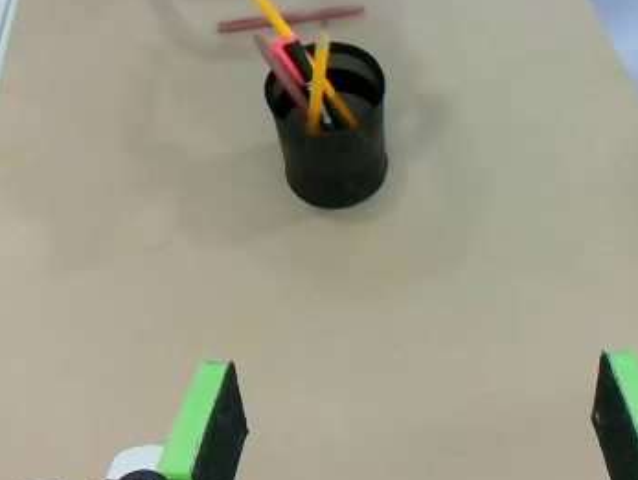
d_depth(the point at (79, 26), the point at (368, 271)): 155 mm
camera-to-point at (587, 238) distance: 479 mm
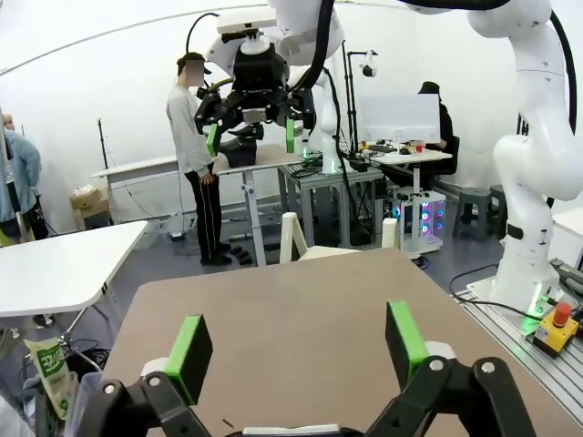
d_depth(the point at (382, 63), the point at (304, 111)): 3260 mm
camera-to-point at (245, 167) distance: 2128 mm
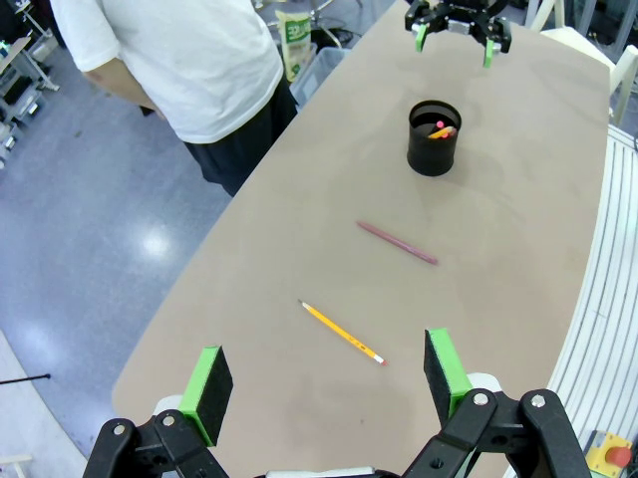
d_depth(the point at (73, 103), the point at (348, 77)): 1919 mm
camera-to-point at (20, 321) distance: 1809 mm
